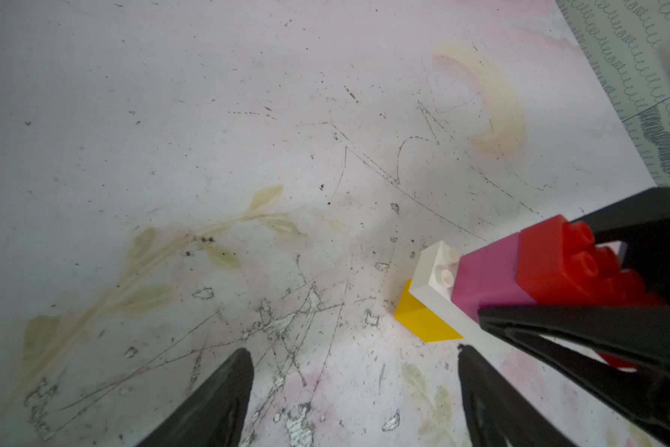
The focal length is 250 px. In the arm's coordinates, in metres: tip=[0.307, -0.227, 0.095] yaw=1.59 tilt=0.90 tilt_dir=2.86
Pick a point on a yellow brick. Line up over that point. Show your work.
Yellow brick: at (413, 315)
Where the gripper would land: (312, 347)
Offset right in the image ≈ 0.064 m
Offset up in the image ≈ 0.018 m
Image right, in the arm's axes = (cos(yaw), sin(yaw)) = (cos(1.59), sin(1.59)) = (-0.019, 1.000)
Image up, in the arm's axes = (-sin(yaw), cos(yaw)) = (-1.000, -0.019)
Move = offset right × image right + offset up × image up = 0.064 × (-0.019, 1.000) + 0.018 × (-1.000, -0.019) = (-0.019, 0.064) m
Goal = tip + move = (0.307, -0.227) + (-0.019, 0.064) = (0.288, -0.163) m
Distance to move = √((-0.019)² + 0.064²) = 0.067 m
Lined up before moving (within 0.02 m)? 0.067 ≥ 0.02, so no
